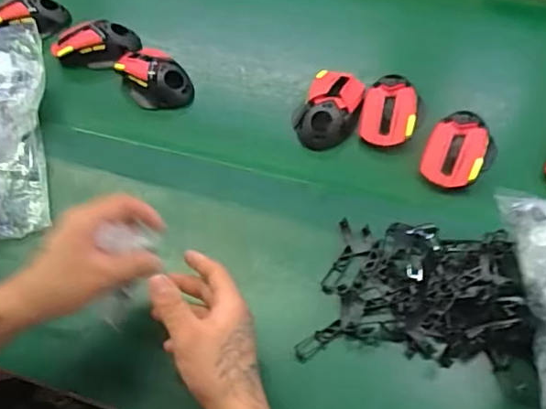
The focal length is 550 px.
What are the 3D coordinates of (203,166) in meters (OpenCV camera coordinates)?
(-0.085, -0.047, 0.667)

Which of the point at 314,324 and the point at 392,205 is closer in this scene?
the point at 314,324

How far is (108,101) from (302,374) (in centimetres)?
44.7

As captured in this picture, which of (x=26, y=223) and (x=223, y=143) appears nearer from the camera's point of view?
(x=26, y=223)

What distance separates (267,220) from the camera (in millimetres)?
620

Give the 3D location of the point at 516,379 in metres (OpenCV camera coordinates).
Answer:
(0.224, 0.162, 0.504)

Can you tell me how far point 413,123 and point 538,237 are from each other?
0.22m

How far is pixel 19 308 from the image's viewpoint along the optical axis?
1.443ft

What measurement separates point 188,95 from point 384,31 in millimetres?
316

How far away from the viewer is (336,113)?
0.67 meters

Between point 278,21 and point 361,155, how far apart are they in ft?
1.06

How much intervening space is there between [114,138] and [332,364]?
1.265ft

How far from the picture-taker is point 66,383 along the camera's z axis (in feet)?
1.70

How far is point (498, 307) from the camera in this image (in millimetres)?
512

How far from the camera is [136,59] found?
0.70 metres

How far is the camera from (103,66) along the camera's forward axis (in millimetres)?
744

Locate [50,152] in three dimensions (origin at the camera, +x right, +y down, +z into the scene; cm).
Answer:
(-27.0, -6.3, 66.0)

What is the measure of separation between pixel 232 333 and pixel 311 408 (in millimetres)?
135

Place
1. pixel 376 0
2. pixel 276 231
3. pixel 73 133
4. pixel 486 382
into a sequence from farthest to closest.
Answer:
pixel 376 0 > pixel 73 133 > pixel 276 231 > pixel 486 382

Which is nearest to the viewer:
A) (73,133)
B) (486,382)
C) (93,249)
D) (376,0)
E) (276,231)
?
(93,249)

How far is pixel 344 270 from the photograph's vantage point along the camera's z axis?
22.43 inches

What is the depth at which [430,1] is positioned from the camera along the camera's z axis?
81.2 cm

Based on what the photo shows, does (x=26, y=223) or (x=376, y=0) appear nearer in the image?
(x=26, y=223)
